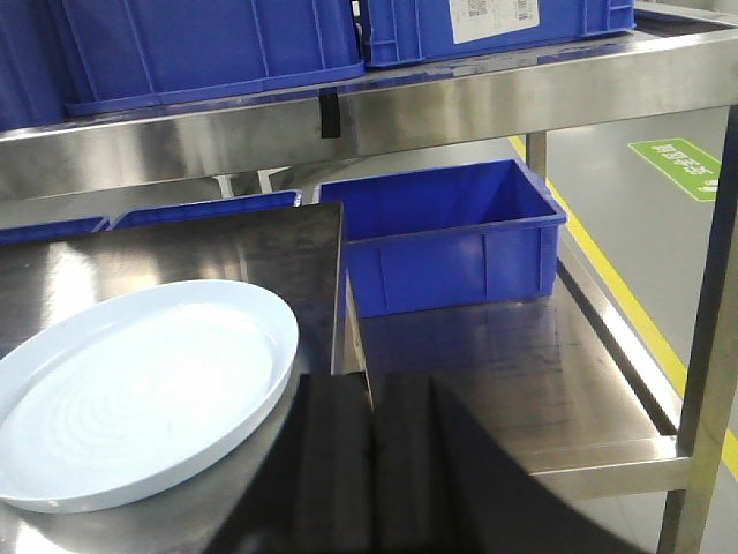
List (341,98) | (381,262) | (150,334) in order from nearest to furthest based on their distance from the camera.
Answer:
(150,334), (341,98), (381,262)

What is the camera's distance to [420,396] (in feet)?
0.345

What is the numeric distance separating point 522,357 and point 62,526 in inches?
31.66

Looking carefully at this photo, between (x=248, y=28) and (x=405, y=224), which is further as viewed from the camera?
(x=405, y=224)

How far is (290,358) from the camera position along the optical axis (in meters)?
0.324

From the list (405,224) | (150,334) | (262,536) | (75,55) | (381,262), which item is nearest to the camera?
(262,536)

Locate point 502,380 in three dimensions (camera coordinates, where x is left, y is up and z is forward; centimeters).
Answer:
(-21.1, -19.5, 92.0)

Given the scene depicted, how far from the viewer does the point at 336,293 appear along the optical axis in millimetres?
413

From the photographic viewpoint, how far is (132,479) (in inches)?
11.09

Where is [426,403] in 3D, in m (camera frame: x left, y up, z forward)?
(-0.010, -0.026, 0.103)

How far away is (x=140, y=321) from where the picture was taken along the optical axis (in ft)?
1.321

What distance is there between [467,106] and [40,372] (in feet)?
1.267

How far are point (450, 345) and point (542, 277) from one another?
0.231 m

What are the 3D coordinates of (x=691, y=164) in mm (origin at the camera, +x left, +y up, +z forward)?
(-1474, 431, 2664)

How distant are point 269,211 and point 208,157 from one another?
0.078 m

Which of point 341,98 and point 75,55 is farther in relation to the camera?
point 75,55

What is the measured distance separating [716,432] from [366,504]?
30.34 inches

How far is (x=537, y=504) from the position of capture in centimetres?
7.3

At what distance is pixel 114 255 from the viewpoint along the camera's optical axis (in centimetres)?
52.7

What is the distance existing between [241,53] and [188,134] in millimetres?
182

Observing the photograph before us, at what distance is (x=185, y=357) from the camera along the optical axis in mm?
367

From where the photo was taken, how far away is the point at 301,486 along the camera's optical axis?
8.1cm

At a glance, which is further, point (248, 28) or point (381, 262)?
point (381, 262)
